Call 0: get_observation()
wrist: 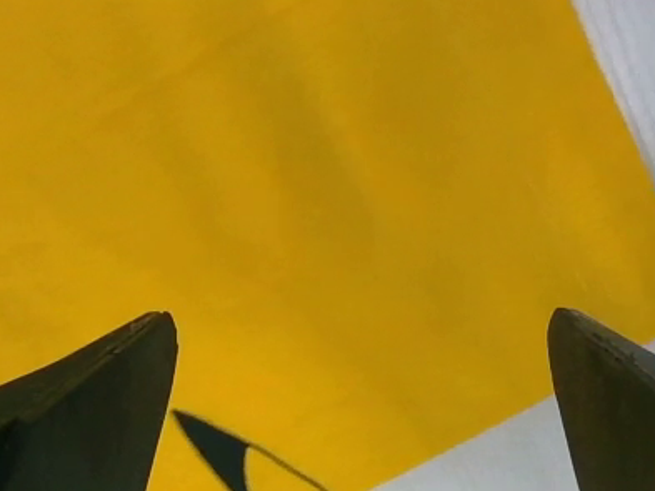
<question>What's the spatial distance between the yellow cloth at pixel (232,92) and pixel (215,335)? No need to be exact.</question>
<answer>Around 99 mm.</answer>
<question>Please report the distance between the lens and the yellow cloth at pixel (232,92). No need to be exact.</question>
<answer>Around 241 mm.</answer>
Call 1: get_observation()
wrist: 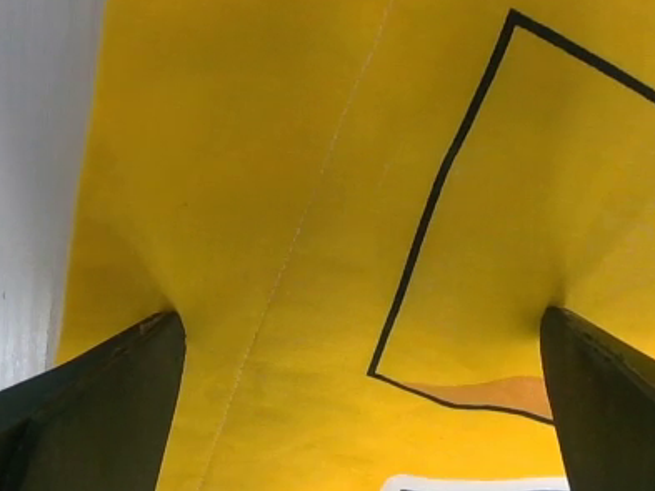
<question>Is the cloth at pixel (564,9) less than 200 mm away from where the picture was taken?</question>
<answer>Yes.</answer>
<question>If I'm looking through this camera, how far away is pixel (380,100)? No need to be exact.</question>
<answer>Around 113 mm.</answer>
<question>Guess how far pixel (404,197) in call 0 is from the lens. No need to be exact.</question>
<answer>Around 251 mm.</answer>
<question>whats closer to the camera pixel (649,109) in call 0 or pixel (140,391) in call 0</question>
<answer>Pixel (140,391) in call 0.</answer>
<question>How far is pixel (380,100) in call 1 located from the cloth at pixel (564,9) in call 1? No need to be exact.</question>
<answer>Around 33 mm.</answer>
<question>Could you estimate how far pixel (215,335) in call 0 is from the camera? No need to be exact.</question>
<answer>Around 272 mm.</answer>
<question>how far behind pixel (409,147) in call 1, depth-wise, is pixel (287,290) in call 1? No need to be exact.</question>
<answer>Around 23 mm.</answer>
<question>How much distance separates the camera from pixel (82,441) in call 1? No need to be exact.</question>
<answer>Around 99 mm.</answer>
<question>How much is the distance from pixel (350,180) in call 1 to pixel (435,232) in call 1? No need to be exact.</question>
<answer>Around 21 mm.</answer>
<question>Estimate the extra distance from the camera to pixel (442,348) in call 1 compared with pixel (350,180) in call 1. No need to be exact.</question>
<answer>Around 27 mm.</answer>
